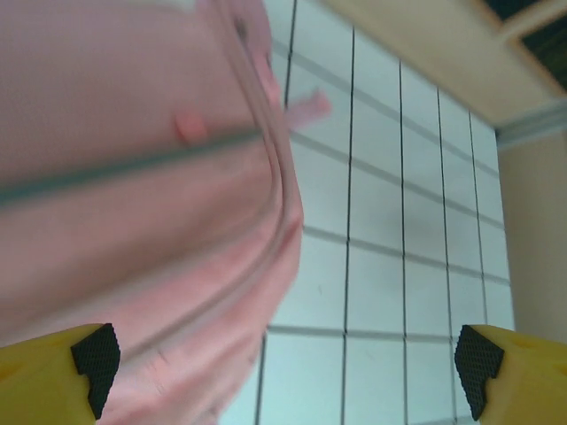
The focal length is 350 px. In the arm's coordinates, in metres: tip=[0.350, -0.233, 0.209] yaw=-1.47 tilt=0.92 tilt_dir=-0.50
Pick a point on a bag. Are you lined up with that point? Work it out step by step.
Bag: at (122, 221)
Where the gripper would land if lowered straight down: (118, 319)
Error right in the picture: about -0.012 m
Error up in the picture: about 0.063 m
Picture right, in the arm's axes = (cos(yaw), sin(yaw)) = (cos(-1.47), sin(-1.47)) = (0.101, -0.995)
Picture up, in the arm's axes = (-sin(yaw), cos(yaw)) = (0.995, 0.101)
Move = error right * picture right + error up * picture up = -0.012 * (0.101, -0.995) + 0.063 * (0.995, 0.101) = (0.061, 0.018) m
Goal = tip + move = (0.350, -0.233) + (0.061, 0.018) = (0.411, -0.215) m
Distance to move = sqrt(0.061^2 + 0.018^2) = 0.064 m
Lined up (within 0.02 m)? 0.064 >= 0.02, so no
